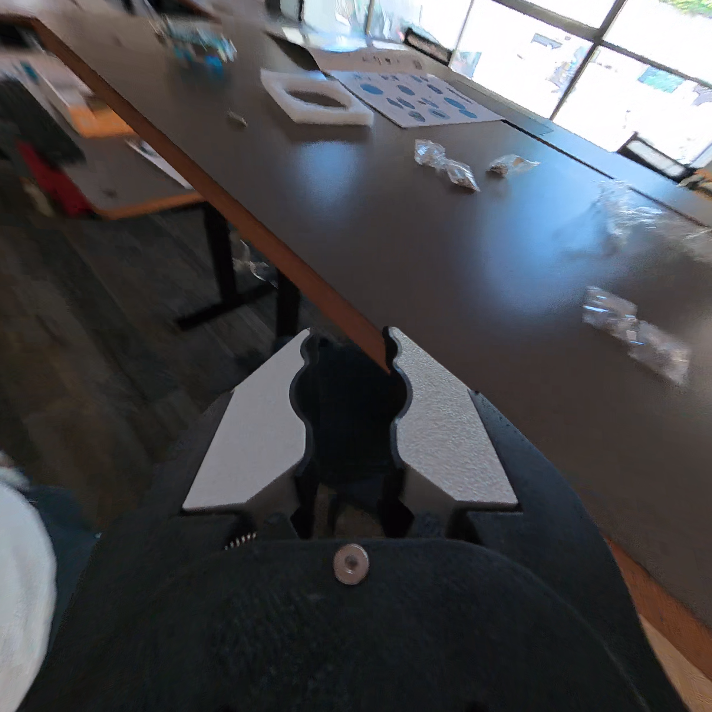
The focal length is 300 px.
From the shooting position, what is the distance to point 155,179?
3.286 ft

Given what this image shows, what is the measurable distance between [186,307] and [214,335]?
222 mm

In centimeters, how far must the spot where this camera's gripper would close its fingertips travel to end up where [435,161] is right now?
34.9

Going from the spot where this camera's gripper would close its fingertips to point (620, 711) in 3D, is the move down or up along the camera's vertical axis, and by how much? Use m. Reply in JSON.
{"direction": "down", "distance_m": 0.057}

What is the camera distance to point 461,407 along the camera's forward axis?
0.088 meters

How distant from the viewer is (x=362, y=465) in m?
0.413

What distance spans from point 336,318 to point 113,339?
1585 millimetres

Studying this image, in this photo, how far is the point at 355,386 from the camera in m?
0.369

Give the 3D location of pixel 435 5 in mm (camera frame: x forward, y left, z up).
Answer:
(3016, -807, 3537)

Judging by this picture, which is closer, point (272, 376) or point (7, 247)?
point (272, 376)

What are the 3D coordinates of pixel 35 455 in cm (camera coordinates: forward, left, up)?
(106.7, 114.7, -35.6)

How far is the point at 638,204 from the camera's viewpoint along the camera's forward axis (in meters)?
0.464

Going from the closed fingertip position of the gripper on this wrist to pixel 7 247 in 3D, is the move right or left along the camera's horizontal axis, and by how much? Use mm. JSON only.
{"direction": "left", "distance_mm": 1781}

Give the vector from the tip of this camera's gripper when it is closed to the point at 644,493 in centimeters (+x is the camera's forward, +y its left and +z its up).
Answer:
(2.3, -17.1, -9.4)

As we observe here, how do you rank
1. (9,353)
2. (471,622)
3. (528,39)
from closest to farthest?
1. (471,622)
2. (9,353)
3. (528,39)

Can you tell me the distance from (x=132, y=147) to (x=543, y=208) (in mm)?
1365

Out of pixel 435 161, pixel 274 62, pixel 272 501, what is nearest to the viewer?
pixel 272 501

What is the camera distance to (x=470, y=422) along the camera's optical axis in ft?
0.271

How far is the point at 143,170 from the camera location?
1015 millimetres

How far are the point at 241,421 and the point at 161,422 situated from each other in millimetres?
1399

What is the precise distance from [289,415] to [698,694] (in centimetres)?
26.5

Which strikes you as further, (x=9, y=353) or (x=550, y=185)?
(x=9, y=353)

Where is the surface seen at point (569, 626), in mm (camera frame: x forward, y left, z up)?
(43, -31, -39)

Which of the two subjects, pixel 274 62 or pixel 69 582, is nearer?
pixel 69 582

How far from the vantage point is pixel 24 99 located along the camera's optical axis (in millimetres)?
1067

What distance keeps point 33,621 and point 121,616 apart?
23.6 centimetres

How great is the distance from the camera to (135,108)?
31.2 centimetres
